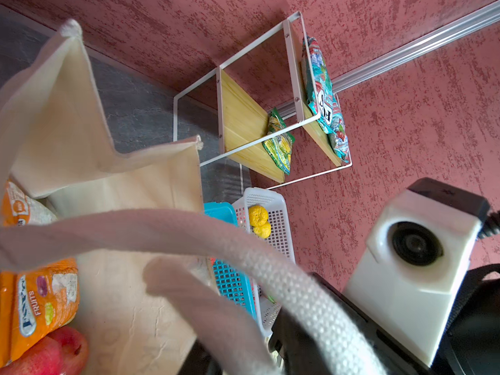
How far to the left or right of where the gripper is pointing is the orange packet?
a: 19 cm to the left
b: 19 cm to the right
a
How far forward is the orange packet, measured from the fingertips along where the gripper points?
a: 1 cm
b: 8 cm
c: 2 cm
d: 3 cm
b
